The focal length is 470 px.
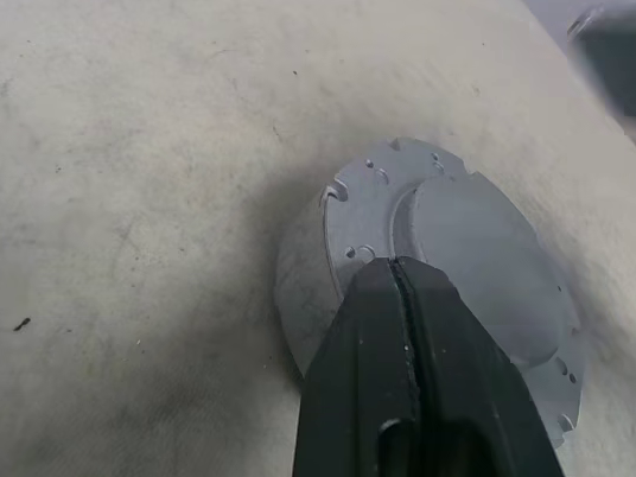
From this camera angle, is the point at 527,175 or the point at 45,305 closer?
the point at 45,305

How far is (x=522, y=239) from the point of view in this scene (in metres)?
0.139

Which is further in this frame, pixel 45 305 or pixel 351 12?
pixel 351 12

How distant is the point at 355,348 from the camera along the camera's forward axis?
67 millimetres

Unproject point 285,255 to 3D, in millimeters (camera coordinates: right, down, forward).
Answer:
(-8, 4, 119)

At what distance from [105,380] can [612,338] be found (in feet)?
0.720

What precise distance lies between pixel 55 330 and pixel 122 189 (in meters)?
0.039

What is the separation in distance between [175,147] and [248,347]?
2.33 inches

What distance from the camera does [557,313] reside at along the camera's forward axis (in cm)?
13.1

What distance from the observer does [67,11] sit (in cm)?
13.6

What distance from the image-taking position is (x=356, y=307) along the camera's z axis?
7.6 cm

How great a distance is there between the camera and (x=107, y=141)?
0.121m

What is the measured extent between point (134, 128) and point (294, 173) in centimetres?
5.1

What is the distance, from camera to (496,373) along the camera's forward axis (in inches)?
2.53

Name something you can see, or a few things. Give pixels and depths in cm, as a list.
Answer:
- flat silver lid (470,261): 11.9 cm

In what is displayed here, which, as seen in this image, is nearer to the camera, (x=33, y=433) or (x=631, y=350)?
(x=33, y=433)

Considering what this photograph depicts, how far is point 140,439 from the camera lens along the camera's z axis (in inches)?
3.64

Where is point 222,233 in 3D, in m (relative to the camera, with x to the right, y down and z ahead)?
(-0.026, -0.001, 0.130)
